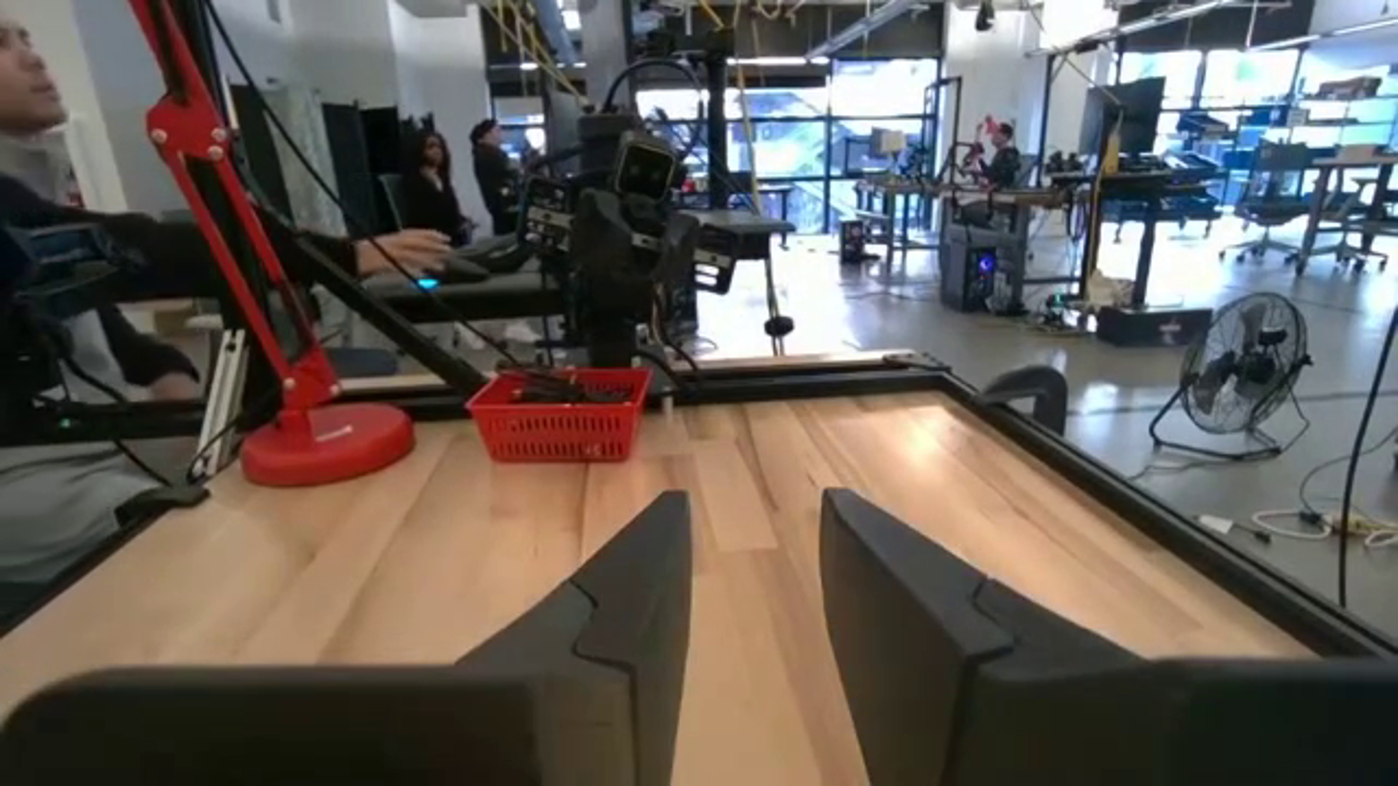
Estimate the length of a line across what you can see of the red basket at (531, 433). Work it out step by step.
Physical size ≈ 14.1 cm
Edge pixels: (472, 415), (638, 415)
Apparent size = 638 - 472 = 166 px
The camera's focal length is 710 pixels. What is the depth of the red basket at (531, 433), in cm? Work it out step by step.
Depth = focal length * physical size / apparent size = 710 * 14.1 / 166 = 60.3 cm
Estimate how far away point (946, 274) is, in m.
5.196
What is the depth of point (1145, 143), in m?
4.069
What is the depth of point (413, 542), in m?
0.500
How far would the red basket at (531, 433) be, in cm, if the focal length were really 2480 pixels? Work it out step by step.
Depth = focal length * physical size / apparent size = 2480 * 14.1 / 166 = 210.7 cm
